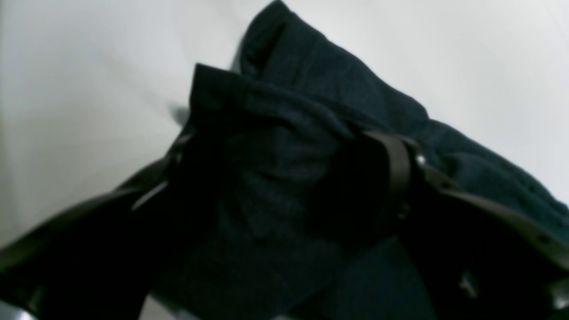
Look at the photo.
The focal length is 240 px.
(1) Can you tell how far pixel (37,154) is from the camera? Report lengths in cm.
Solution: 9.5
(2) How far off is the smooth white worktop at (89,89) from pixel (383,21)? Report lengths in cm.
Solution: 16.8
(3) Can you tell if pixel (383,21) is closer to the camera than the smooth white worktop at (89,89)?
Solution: no
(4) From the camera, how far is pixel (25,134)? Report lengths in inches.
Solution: 3.7
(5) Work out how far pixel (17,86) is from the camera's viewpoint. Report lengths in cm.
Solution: 9.5
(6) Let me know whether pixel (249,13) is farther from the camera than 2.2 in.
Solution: yes
